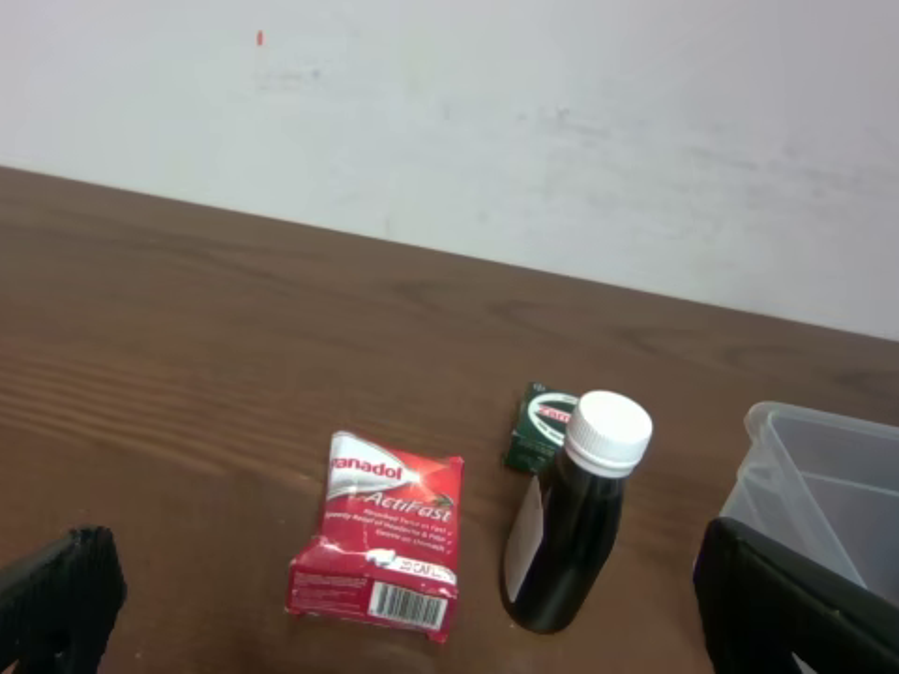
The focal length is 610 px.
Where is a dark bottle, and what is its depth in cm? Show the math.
Position in the image: (570, 512)
Endpoints: (527, 493), (616, 529)
Apparent size = √((616 - 527)² + (529 - 493)²) = 96 px
Real size ≈ 3.8 cm
Depth = focal length · real size / apparent size = 610 · 3.8 / 96 = 24.1 cm
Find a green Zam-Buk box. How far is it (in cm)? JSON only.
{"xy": [545, 409], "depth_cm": 37.4}
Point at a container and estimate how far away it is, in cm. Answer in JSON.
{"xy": [862, 493], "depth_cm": 28.8}
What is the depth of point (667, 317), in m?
0.57
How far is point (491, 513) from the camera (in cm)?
33.2
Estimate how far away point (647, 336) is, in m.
0.54
